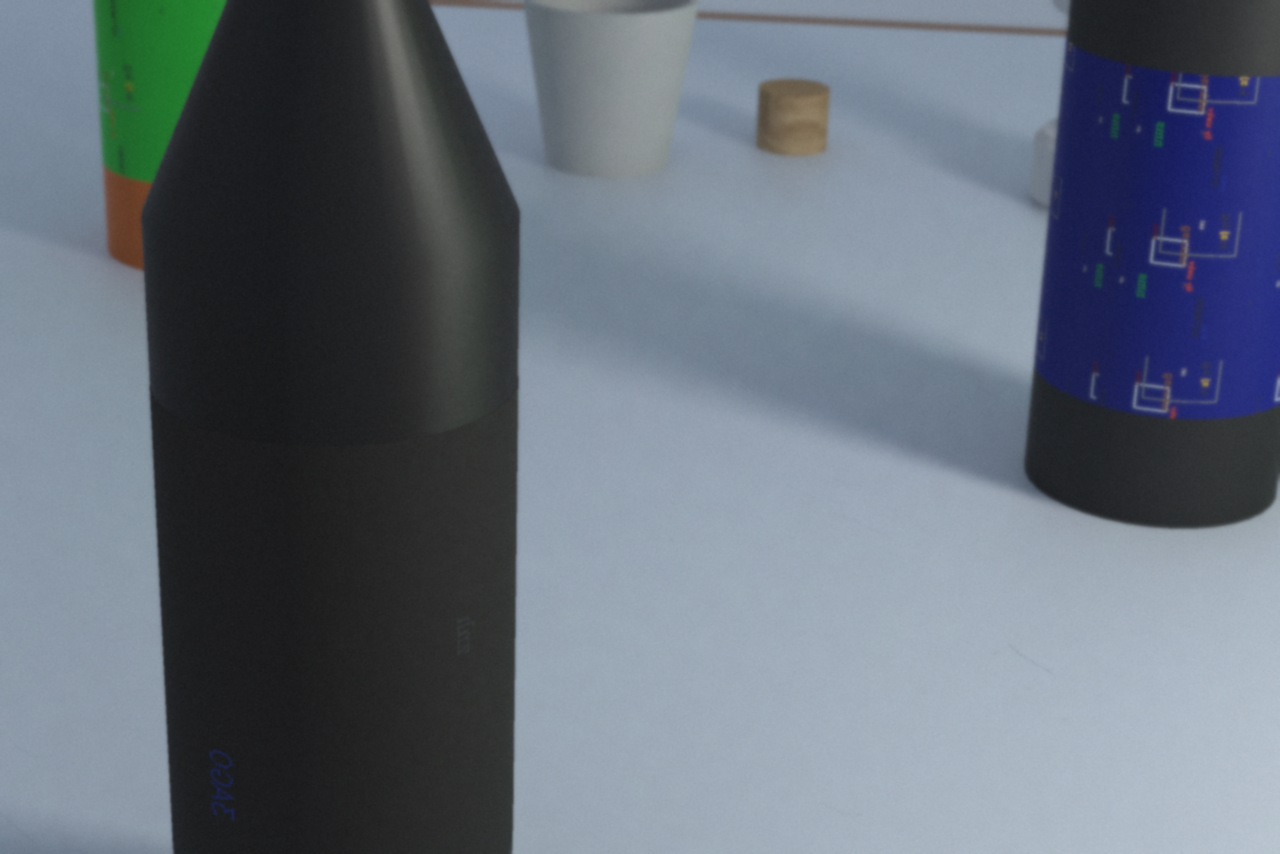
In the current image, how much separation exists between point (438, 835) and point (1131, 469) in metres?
0.37

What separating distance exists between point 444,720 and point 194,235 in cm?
11.4

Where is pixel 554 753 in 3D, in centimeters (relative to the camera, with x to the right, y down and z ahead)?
(-2.3, 8.9, 65.2)

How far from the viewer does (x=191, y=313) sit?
46.0 centimetres

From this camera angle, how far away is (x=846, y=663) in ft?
2.32

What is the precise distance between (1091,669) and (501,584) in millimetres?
266

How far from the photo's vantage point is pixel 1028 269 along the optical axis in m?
1.06

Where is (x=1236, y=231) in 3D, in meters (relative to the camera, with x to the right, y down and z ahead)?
(0.191, -0.062, 0.764)

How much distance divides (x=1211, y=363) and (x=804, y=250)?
31.7cm

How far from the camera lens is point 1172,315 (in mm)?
775

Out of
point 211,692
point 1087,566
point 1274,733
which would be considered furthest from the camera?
point 1087,566

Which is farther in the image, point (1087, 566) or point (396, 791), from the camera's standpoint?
point (1087, 566)

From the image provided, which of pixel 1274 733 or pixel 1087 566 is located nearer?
pixel 1274 733

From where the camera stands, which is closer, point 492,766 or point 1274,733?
point 492,766

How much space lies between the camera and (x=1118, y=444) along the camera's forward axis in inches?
31.37

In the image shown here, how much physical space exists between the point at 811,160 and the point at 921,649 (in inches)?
20.93

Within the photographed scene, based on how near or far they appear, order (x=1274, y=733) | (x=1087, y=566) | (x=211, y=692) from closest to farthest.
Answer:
1. (x=211, y=692)
2. (x=1274, y=733)
3. (x=1087, y=566)

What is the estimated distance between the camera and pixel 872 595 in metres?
0.75

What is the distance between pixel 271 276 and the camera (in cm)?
44.9

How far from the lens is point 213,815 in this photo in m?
0.50

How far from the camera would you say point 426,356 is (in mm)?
462

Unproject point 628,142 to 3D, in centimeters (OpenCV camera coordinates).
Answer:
(-0.6, -13.8, 115.9)

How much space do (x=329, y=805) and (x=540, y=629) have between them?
0.23 metres
